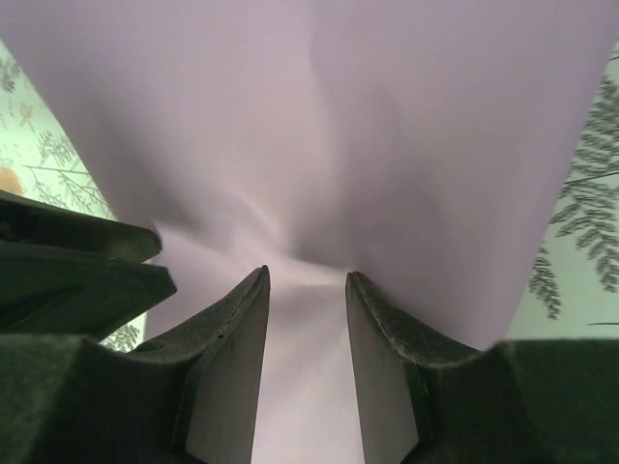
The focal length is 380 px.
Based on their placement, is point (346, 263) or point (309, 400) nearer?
point (346, 263)

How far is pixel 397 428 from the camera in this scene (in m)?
0.065

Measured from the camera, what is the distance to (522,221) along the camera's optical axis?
0.122m

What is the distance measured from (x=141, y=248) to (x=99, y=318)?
56mm

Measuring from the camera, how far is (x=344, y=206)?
5.99 inches

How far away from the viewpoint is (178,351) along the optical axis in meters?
0.070

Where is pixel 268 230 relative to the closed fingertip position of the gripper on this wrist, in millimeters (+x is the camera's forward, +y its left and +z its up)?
(23, 18, 19)

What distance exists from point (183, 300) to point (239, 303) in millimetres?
120

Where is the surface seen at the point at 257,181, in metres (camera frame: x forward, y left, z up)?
(0.171, 0.024, 0.022)

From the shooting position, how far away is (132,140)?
0.678 feet

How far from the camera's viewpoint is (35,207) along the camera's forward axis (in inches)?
6.70

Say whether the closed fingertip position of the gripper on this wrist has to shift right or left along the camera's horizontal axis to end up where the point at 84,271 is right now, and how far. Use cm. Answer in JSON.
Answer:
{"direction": "left", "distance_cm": 8.4}

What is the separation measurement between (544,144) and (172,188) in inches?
6.43

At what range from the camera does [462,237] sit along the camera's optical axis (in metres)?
0.132

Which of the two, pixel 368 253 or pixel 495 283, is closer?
pixel 495 283

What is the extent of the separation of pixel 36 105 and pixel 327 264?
0.762 ft

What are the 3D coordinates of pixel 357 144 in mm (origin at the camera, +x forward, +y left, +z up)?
(144, -17, 33)

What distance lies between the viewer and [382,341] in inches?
3.13

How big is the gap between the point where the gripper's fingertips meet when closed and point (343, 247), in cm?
2.1

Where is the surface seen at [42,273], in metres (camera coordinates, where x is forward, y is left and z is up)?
(0.135, 0.096, -0.015)

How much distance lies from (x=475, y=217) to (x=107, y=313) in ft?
0.476

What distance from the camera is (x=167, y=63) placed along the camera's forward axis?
18.3 centimetres

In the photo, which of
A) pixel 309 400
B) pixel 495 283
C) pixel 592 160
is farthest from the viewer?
pixel 309 400

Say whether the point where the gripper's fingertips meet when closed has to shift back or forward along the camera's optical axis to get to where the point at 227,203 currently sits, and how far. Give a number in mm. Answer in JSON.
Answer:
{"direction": "forward", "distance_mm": 30}

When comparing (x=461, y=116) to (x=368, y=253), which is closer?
(x=461, y=116)

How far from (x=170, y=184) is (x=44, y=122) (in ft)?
0.419

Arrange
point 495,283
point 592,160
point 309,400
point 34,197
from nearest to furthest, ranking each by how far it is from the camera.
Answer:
point 592,160, point 495,283, point 309,400, point 34,197
